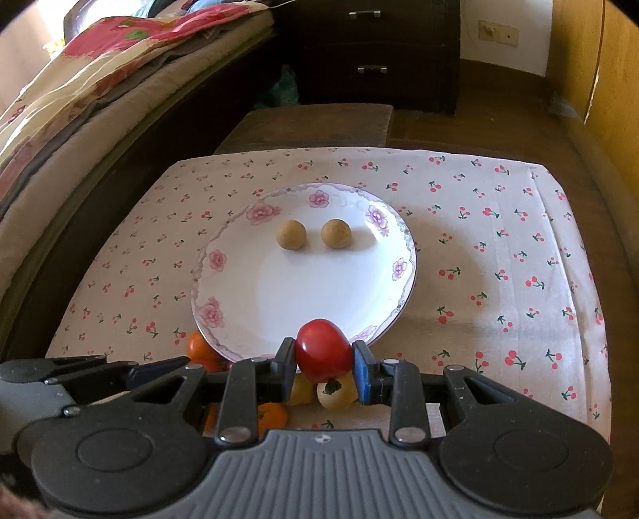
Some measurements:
Depth estimate for pixel <69, 315>, please. Approximately 28.1 centimetres
Depth estimate for pixel <255, 34>, please. Approximately 61.7 centimetres
What's the length of the vector from pixel <574, 312> to pixel <274, 150>? Approximately 40.5 centimetres
how far away is pixel <243, 216> from the camera in this shot Approximately 27.9 centimetres
Pixel <119, 263> vs pixel <165, 92>: is the first one farther from the camera? No
Quick one: depth of pixel <574, 312>? Approximately 18.3 centimetres
